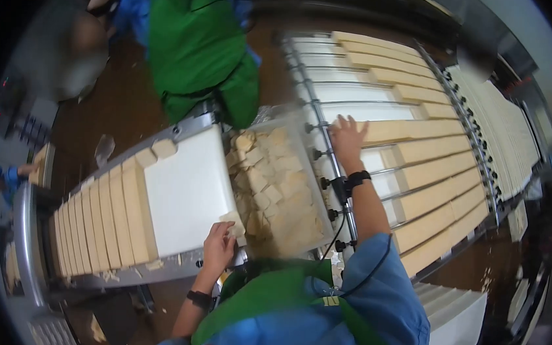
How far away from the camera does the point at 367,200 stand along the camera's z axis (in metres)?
0.43

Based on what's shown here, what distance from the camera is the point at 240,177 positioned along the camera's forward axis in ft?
2.87

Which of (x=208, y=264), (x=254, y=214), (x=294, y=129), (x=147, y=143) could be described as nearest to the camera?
(x=208, y=264)

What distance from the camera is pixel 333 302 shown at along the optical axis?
0.753ft

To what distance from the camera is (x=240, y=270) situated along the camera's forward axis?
56.8 cm

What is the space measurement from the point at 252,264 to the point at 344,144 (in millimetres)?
453

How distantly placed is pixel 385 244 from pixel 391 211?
0.35 meters

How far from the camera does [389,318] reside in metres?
0.16

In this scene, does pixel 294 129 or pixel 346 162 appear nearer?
pixel 346 162

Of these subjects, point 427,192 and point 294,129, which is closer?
point 427,192

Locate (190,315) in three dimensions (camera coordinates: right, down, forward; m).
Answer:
(-0.198, 0.311, 0.334)

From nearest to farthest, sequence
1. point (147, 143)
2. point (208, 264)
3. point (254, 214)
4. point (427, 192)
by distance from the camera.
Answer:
point (208, 264)
point (427, 192)
point (147, 143)
point (254, 214)

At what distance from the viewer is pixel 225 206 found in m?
0.64

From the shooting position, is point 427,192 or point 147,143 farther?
point 147,143

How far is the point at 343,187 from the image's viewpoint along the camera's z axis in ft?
1.62

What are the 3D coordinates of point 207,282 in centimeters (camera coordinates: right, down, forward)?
(-16.0, 24.6, 39.0)

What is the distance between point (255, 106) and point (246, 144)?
212mm

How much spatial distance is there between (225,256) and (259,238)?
41.4cm

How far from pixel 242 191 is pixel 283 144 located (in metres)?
0.41

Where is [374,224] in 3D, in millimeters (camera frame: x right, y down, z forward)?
(214, 111, 393)

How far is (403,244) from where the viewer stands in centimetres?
50.4

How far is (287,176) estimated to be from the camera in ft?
3.21

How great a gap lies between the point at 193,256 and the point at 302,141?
71.5cm
